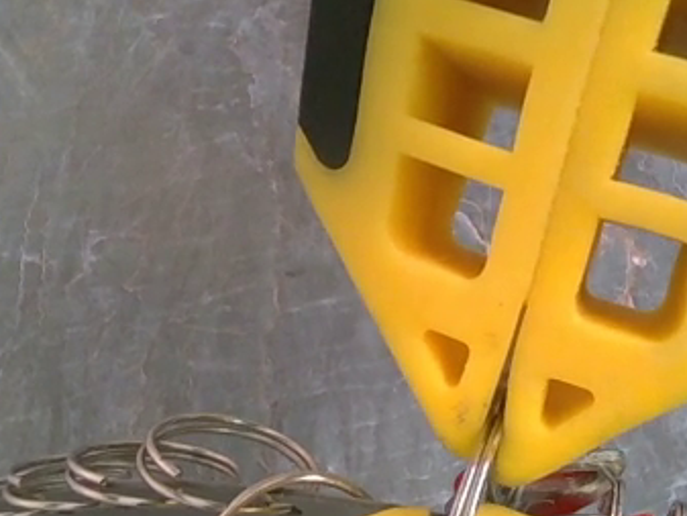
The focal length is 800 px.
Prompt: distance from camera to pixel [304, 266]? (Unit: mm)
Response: 372 millimetres or so.

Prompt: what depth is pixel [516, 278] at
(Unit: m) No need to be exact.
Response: 0.07 metres or so.

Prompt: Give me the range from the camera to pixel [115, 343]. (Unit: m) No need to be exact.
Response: Maybe 0.36 metres.

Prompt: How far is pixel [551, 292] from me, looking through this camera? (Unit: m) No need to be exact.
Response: Depth: 0.07 metres.

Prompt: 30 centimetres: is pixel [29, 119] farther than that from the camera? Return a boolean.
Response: True

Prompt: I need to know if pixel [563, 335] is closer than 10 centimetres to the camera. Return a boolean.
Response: True

